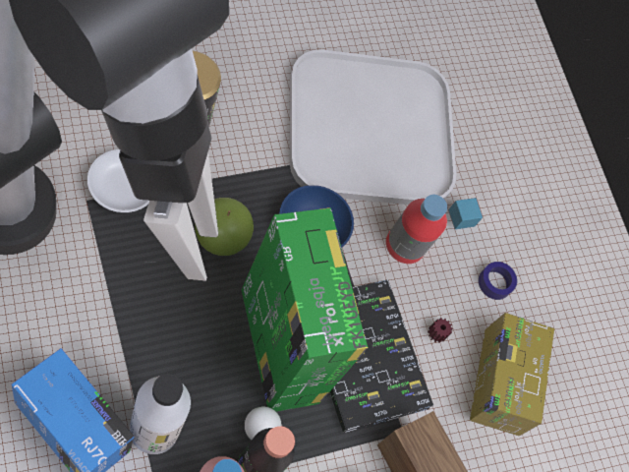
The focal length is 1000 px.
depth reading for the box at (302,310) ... 101 centimeters
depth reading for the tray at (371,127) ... 139 centimeters
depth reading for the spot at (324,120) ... 137 centimeters
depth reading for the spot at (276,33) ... 142 centimeters
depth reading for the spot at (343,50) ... 144 centimeters
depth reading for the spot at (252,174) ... 132 centimeters
